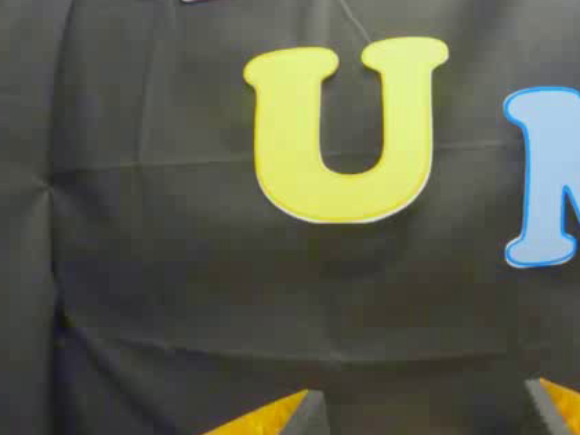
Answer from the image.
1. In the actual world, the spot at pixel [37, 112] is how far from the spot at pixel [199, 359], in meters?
0.614m.
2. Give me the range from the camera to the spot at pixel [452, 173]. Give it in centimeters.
57.4cm.
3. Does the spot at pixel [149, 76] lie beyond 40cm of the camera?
Yes.
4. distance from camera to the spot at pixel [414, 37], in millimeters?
579mm.
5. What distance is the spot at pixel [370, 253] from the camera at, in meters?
0.617m.
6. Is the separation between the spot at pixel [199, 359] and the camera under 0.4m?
No.
